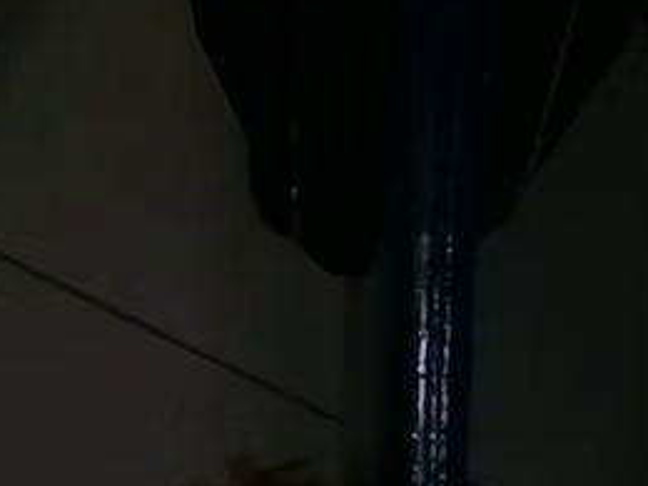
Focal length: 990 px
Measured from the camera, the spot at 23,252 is 658 millimeters away.
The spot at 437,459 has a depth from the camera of 73 millimeters.
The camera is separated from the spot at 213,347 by 668 millimeters.
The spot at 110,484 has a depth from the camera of 666 millimeters.
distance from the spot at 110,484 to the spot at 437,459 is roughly 632 millimeters
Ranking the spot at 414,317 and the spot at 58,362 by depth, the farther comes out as the spot at 58,362.
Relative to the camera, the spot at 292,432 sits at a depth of 673 millimeters.
